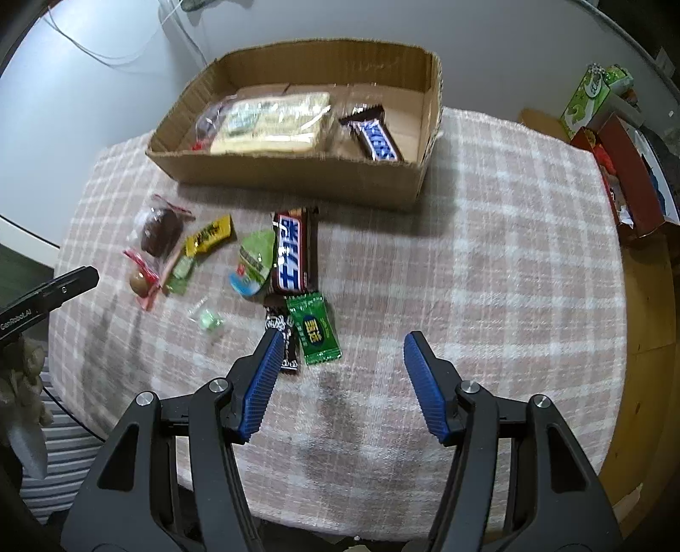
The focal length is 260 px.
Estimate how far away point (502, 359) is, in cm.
15.6
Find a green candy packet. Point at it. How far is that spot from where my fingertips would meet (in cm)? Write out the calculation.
Where the fingertips would meet: at (343, 340), depth ~ 12.9 cm
Green candy packet: at (308, 309), depth ~ 17.1 cm
Forward = object depth - fingertip depth = 17.1 - 12.9 = 4.2 cm
Right of the fingertips ~ -2.3 cm
Down from the fingertips ~ -0.9 cm
Total distance = sqrt(forward**2 + right**2 + down**2) = sqrt(4.2**2 + (-2.3)**2 + (-0.9)**2) = 4.9 cm
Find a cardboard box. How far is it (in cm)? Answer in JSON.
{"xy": [400, 77], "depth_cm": 21.8}
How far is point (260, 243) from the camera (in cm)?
18.1
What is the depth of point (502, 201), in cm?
19.1
